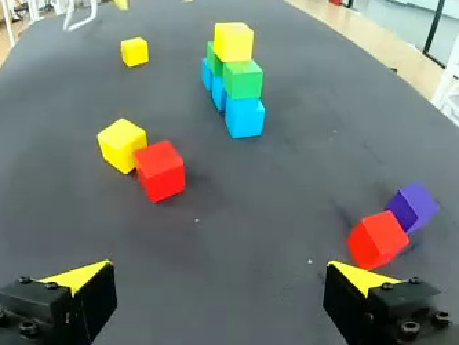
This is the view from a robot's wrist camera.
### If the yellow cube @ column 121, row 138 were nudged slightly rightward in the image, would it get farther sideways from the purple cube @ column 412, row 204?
no

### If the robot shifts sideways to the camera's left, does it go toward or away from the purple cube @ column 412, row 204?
away from

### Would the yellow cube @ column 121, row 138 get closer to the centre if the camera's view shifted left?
yes

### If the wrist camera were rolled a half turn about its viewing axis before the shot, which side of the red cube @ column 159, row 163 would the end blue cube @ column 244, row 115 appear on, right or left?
left

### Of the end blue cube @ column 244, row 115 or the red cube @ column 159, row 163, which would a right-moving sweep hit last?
the end blue cube

